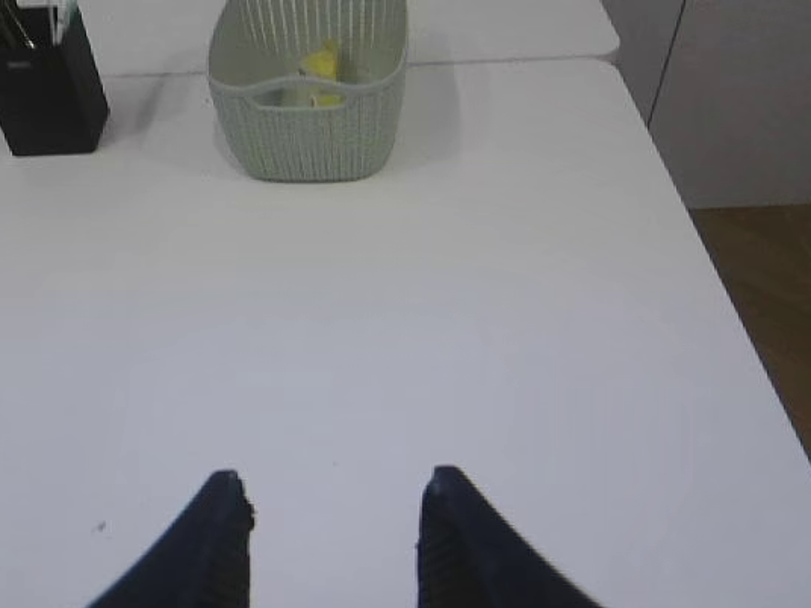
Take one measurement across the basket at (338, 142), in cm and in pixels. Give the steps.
Real size ≈ 14.4 cm
Opposite edges: (211, 90), (403, 90)
Size in pixels = 403 - 211 = 192 px
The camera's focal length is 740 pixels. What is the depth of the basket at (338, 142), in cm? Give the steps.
Depth = focal length * real size / size in pixels = 740 * 14.4 / 192 = 55.5 cm
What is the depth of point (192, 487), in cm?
42.4
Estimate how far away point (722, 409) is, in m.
0.44
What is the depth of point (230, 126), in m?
0.58
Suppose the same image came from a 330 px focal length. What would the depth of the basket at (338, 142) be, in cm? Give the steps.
Depth = focal length * real size / size in pixels = 330 * 14.4 / 192 = 24.8 cm
